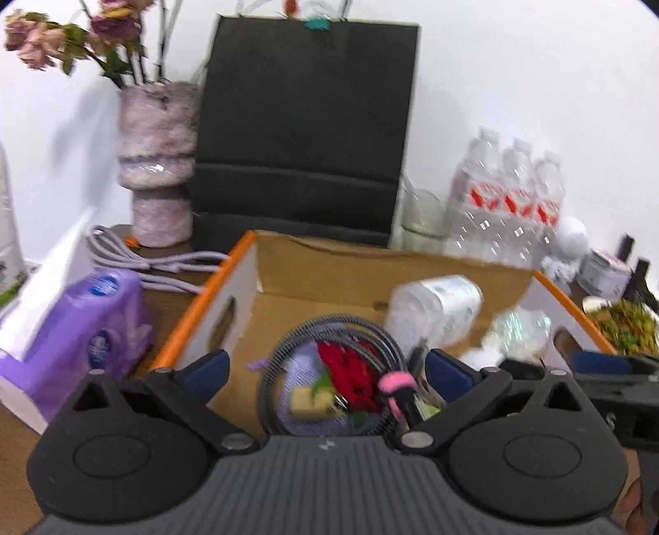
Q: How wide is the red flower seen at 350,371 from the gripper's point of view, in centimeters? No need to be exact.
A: My estimate is 2 cm.
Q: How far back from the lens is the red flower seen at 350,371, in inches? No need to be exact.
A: It's 6 in away.
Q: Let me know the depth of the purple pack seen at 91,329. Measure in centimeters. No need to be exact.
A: I'd say 15 cm.
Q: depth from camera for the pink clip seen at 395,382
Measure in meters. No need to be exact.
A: Somewhere near 0.15 m.
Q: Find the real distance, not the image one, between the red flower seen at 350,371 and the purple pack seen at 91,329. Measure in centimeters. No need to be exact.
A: About 17 cm apart.
